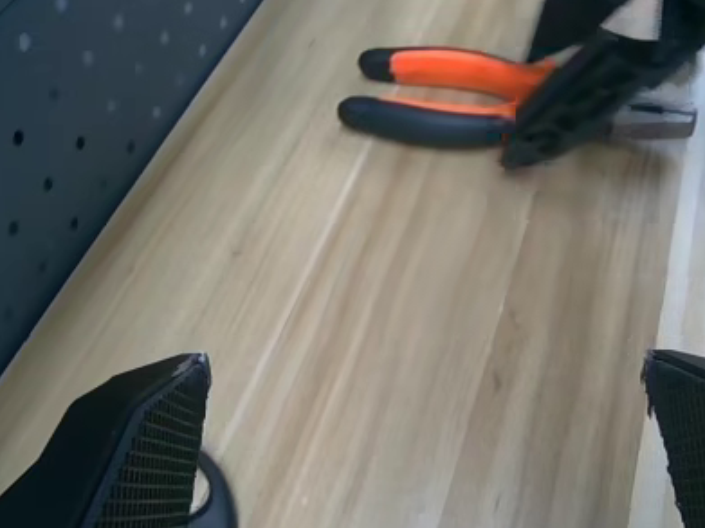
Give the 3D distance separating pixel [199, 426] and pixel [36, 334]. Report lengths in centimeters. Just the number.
21.7
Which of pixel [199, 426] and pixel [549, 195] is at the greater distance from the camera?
pixel [549, 195]
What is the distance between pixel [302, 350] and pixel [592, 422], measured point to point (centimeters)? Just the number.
10.8
